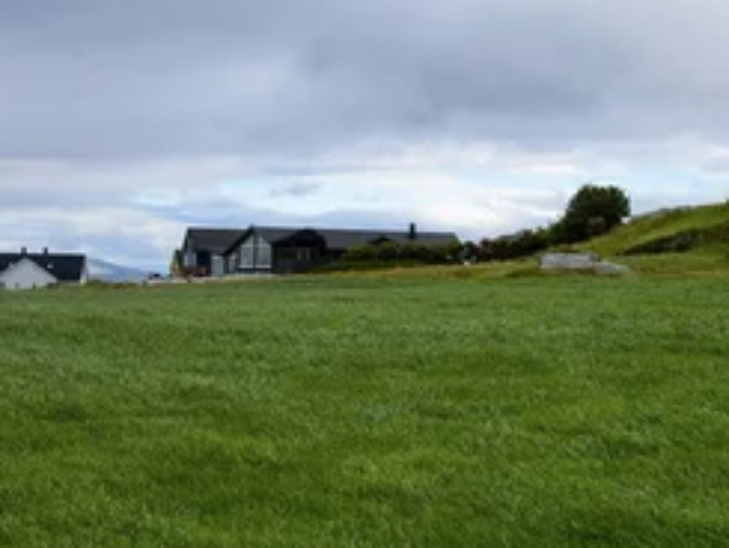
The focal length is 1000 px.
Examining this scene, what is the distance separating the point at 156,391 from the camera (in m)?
14.8

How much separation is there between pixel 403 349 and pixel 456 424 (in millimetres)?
7049

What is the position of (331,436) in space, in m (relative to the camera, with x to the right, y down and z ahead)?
(-0.32, 1.75, 10.95)

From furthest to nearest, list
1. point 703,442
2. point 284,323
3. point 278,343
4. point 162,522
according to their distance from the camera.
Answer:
1. point 284,323
2. point 278,343
3. point 703,442
4. point 162,522

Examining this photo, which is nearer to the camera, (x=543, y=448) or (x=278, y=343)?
(x=543, y=448)

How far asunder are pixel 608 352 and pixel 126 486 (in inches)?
377

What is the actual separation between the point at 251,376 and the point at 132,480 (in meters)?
6.51

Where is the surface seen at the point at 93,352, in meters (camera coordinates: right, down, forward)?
(-5.08, 1.56, 20.81)

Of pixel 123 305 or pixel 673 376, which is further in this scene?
pixel 123 305

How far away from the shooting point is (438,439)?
10467 mm

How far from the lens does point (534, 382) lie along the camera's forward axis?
549 inches

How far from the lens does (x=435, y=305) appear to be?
103 ft

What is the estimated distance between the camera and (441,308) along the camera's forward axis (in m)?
29.8

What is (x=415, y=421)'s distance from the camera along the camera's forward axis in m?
11.5

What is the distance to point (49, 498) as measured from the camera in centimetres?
906

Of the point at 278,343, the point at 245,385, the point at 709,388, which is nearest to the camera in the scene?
the point at 709,388

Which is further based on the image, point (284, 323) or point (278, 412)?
point (284, 323)

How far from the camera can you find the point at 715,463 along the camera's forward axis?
8.68 metres

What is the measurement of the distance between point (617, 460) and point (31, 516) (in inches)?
194

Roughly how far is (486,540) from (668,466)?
259cm

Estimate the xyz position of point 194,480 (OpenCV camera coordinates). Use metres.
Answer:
(-1.48, 1.88, 9.49)

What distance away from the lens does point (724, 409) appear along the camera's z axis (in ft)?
36.8

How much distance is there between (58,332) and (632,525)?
21.1 metres
